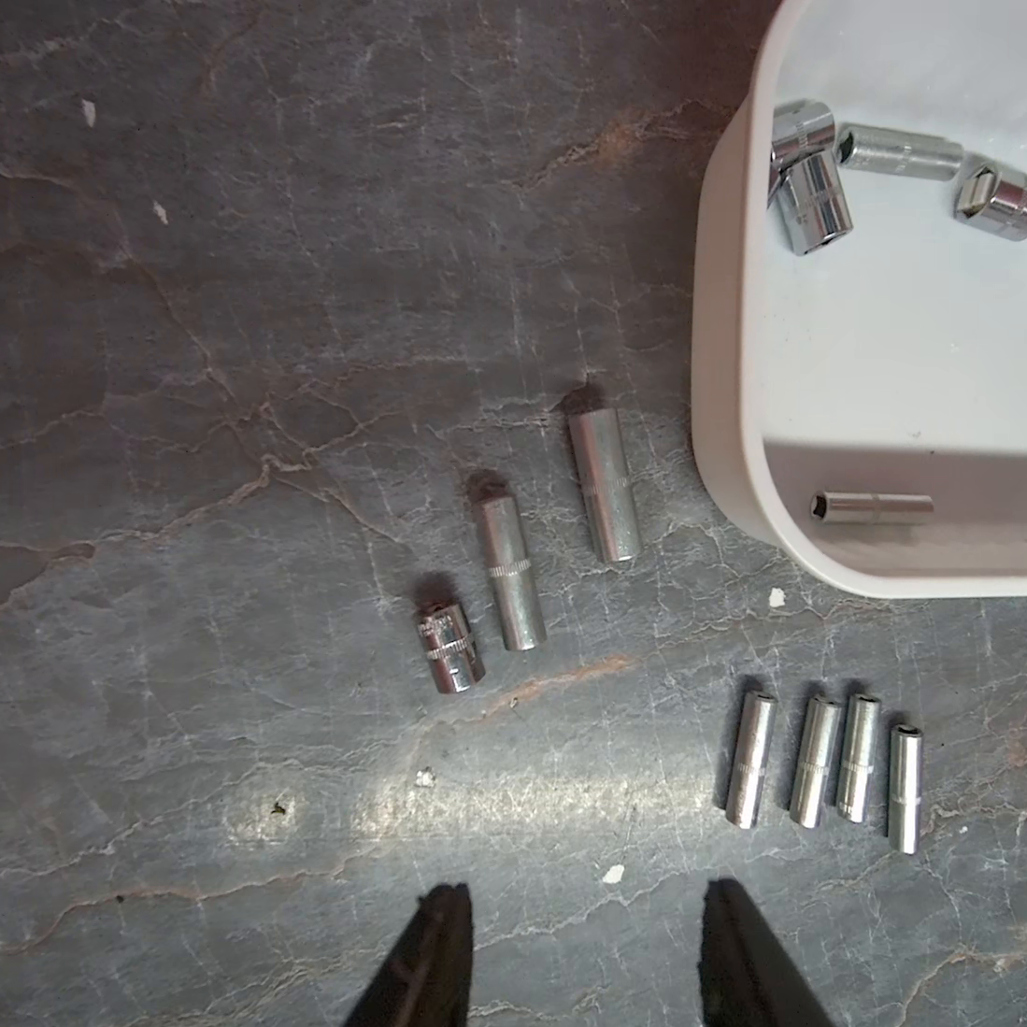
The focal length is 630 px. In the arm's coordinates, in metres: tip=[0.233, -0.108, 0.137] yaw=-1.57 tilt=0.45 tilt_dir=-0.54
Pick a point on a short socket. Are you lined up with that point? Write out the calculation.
Short socket: pixel (450, 648)
Spot straight below the gripper: (495, 678)
Offset right in the picture ≈ -0.015 m
Offset up in the picture ≈ 0.014 m
Picture right, in the arm's axes = (cos(yaw), sin(yaw)) = (cos(-1.57), sin(-1.57)) = (0.001, -1.000)
Picture up, in the arm's axes = (-sin(yaw), cos(yaw)) = (1.000, 0.001)
Move = offset right * picture right + offset up * picture up = -0.015 * (0.001, -1.000) + 0.014 * (1.000, 0.001) = (0.014, 0.015) m
Goal = tip + move = (0.233, -0.108) + (0.014, 0.015) = (0.247, -0.093) m
Length of the move = sqrt(0.014^2 + 0.015^2) = 0.021 m
Lined up (within 0.02 m)? 0.021 >= 0.02, so no
